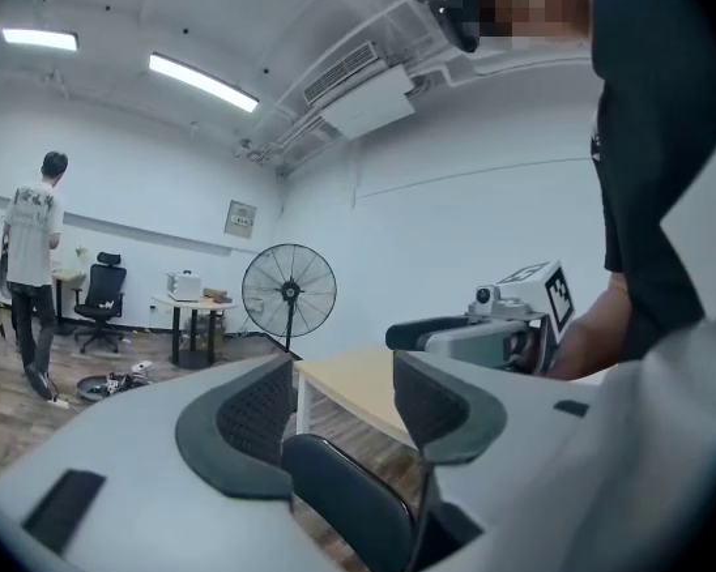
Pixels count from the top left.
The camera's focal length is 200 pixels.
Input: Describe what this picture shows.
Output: A wide-angle view past a gripper's two jaws shows a white-walled room with a large black fan, tables, office chairs, a person standing on the left and another person close by on the right with a similar gripper device.
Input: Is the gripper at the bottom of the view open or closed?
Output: The gripper is open, with a gap between its two jaws.
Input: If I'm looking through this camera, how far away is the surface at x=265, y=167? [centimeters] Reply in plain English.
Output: The surface at x=265, y=167 sits 309 cm from the camera.
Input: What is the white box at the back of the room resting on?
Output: The white box is on a small table with dark legs.
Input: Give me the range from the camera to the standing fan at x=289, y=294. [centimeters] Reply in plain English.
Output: Along the camera's viewing axis, the standing fan at x=289, y=294 is 156 cm out.
